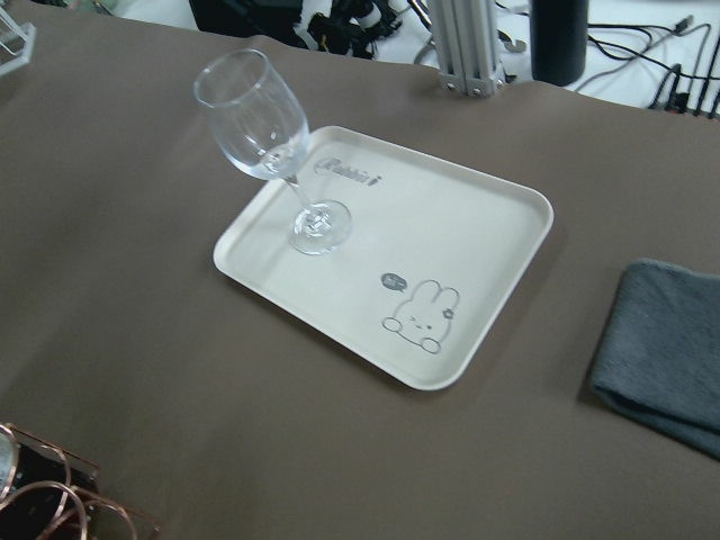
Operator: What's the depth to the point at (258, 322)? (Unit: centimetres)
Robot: Depth: 51.9 cm.
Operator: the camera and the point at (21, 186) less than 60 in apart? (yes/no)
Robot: Yes
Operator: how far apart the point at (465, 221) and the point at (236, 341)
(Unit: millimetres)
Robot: roughly 254 mm
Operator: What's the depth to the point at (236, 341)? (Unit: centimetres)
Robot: Estimated at 51.4 cm.
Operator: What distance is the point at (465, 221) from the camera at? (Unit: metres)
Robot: Approximately 0.508 m.
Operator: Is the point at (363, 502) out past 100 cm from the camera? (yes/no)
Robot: No
